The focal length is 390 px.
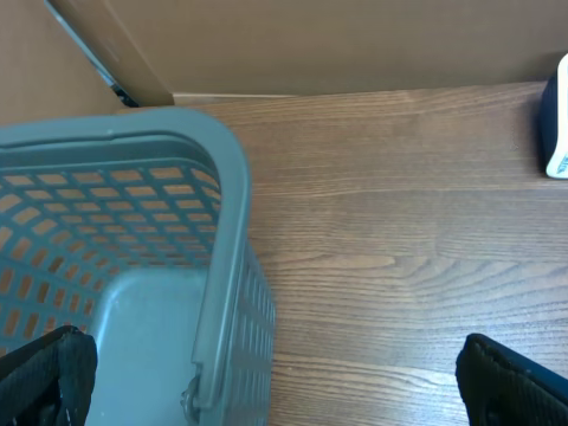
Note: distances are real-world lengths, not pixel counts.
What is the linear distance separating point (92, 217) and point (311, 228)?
259 mm

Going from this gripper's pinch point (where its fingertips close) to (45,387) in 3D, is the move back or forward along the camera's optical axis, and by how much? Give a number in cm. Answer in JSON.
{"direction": "back", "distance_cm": 1.7}

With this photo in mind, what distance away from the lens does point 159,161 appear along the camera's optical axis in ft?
0.90

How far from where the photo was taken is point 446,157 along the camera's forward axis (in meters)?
0.50

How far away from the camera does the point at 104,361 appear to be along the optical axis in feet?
1.52

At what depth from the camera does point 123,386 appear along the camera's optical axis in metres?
0.45

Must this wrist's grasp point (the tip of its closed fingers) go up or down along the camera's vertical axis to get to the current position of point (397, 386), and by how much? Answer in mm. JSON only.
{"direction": "down", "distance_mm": 148}

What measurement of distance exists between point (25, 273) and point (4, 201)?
8.0cm

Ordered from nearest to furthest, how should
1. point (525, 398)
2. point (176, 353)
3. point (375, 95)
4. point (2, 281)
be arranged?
point (525, 398)
point (2, 281)
point (176, 353)
point (375, 95)

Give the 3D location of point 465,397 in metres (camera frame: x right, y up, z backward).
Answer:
(0.044, -0.045, -0.095)

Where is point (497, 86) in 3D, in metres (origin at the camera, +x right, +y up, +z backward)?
(0.292, 0.172, -0.531)

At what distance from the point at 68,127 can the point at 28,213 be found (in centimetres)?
14.9

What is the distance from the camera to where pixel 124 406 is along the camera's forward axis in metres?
0.44

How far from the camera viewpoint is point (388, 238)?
47.4 cm

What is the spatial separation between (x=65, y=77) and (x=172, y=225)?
0.43 meters

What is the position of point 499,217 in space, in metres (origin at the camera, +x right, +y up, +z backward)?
(0.253, -0.005, -0.456)

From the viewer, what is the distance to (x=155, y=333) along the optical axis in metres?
0.47

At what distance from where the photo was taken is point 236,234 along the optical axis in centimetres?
20.2

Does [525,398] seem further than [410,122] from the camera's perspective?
No

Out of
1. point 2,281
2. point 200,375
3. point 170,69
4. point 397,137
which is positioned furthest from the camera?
point 170,69

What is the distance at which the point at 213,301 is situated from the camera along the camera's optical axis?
0.19 metres

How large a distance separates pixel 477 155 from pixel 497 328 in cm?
21.4

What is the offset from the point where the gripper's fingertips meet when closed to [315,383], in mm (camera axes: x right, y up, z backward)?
(38, -154, -326)

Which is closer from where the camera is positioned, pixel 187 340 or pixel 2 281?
pixel 2 281

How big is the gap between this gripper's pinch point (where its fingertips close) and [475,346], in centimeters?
4.9

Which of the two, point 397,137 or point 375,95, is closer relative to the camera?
point 397,137

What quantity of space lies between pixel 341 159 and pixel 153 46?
36.1 centimetres
